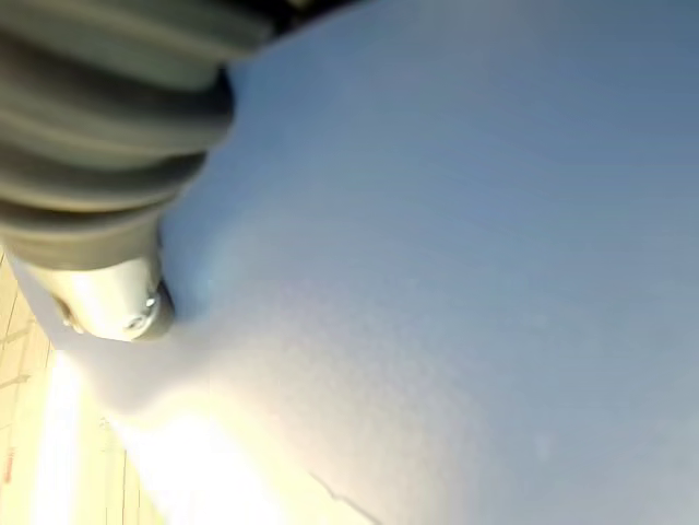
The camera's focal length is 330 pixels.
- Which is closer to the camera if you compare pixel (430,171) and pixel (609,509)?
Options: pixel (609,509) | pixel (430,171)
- pixel (609,509)
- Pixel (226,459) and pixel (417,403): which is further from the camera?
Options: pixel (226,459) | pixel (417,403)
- pixel (226,459)
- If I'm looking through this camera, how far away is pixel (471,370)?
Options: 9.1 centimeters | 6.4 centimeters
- 6.4 centimeters
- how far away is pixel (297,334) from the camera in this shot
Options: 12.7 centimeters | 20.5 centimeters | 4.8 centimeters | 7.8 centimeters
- 7.8 centimeters
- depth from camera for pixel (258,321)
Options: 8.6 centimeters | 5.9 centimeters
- 8.6 centimeters
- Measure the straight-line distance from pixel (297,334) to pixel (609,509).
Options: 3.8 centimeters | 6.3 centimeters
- 6.3 centimeters
